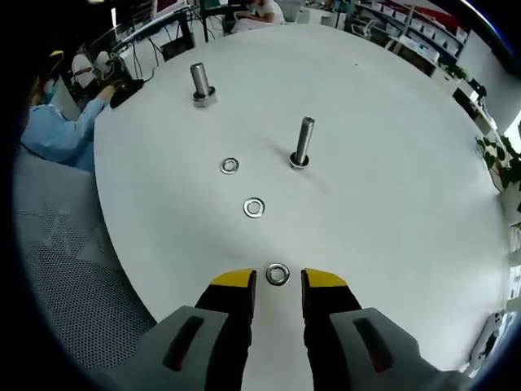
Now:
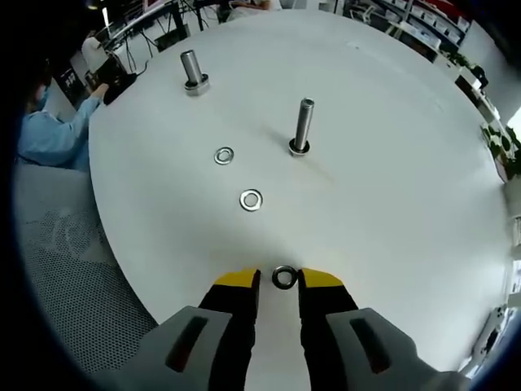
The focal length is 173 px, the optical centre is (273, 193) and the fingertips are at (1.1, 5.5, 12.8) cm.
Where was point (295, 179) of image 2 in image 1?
[295, 190]
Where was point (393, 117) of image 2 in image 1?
[389, 132]
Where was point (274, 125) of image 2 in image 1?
[276, 139]
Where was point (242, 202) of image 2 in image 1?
[246, 209]
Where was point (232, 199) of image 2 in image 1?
[236, 206]
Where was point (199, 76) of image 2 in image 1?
[206, 89]
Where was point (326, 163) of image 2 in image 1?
[325, 175]
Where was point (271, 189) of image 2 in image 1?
[273, 198]
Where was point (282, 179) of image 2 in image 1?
[283, 189]
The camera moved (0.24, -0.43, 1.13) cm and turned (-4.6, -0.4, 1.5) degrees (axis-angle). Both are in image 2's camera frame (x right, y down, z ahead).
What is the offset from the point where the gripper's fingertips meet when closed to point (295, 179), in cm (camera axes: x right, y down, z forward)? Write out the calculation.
Same point in image 1: (295, 190)
Lens distortion: small
Without the rotation = (295, 190) rotated by (4.6, 0.4, -1.5) degrees = (296, 175)
Disparity in y = 175 - 179 = -4 px, too small to triangulate
Depth ≈ 14.7 cm
Right of the camera = (x - centre x) · depth / focal length = (295 - 273) · 14.7 / 173 = 1.9 cm
Down from the camera = (y - centre y) · depth / focal length = (179 - 193) · 14.7 / 173 = -1.2 cm
From the fingertips = (right, down, depth) - fingertips = (1.9, -1.2, 14.7) - (1.1, 5.5, 12.8) = (0.8, -6.7, 1.9) cm
Is that point where the fingertips would close? no
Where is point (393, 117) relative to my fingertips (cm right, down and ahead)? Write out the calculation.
Same point in image 1: (389, 132)
Lens distortion: too large to triangulate
Depth ≈ 17.8 cm
Right of the camera ≈ 16.5 cm
Down from the camera ≈ -10.5 cm
From the fingertips = (right, down, depth) - fingertips = (16.5, -10.5, 17.8) - (1.1, 5.5, 12.8) = (15.4, -16.0, 5.0) cm
Is that point where the fingertips would close? no
